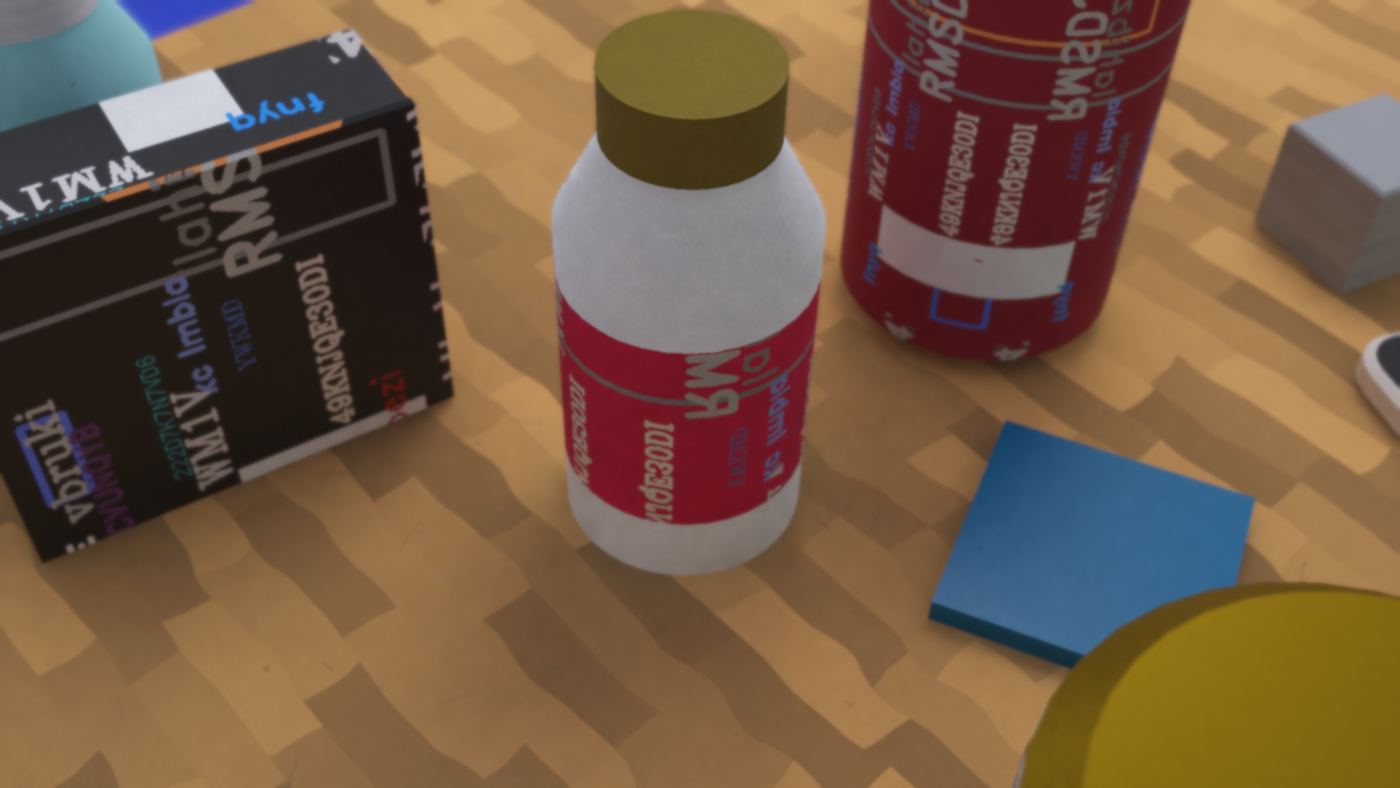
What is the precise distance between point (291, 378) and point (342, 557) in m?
0.035

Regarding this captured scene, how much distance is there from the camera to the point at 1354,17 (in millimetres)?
431

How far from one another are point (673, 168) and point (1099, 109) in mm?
93

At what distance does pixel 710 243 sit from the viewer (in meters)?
0.235

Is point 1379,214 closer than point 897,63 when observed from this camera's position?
No

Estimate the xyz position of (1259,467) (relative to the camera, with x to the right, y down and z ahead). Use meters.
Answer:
(0.114, 0.015, 0.309)

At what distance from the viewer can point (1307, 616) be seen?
0.384 feet

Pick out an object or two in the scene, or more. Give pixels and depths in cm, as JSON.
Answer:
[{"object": "bottle", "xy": [687, 297], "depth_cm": 23.8}, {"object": "tile", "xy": [1082, 545], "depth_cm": 28.7}]

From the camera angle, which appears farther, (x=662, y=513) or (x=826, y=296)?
(x=826, y=296)

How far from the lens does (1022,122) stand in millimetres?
278

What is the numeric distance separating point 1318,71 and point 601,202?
10.14 inches

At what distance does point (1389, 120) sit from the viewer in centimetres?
34.5

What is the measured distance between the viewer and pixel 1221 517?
29.3cm

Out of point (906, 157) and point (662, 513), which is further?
point (906, 157)

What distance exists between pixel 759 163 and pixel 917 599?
95mm

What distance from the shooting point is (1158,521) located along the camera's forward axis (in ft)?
0.957

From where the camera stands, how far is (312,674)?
0.269 metres

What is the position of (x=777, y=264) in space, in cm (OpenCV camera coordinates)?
(1.2, -2.1, 24.1)
